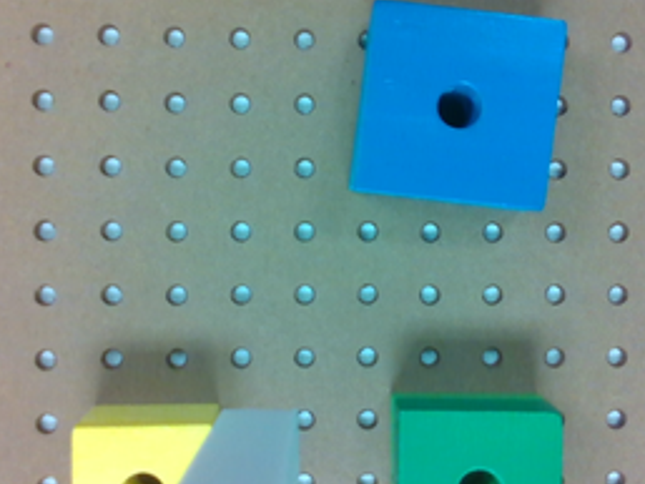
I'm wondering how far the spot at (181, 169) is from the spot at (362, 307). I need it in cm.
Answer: approx. 9.1 centimetres
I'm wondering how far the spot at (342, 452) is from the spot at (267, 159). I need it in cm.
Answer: approx. 12.2 centimetres
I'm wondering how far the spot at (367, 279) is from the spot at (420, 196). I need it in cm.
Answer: approx. 4.8 centimetres
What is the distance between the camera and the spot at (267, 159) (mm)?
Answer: approx. 306 millimetres
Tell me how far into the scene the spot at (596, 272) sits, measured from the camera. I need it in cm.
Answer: approx. 31.2 centimetres
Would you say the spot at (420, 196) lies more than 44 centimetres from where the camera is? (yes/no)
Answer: no
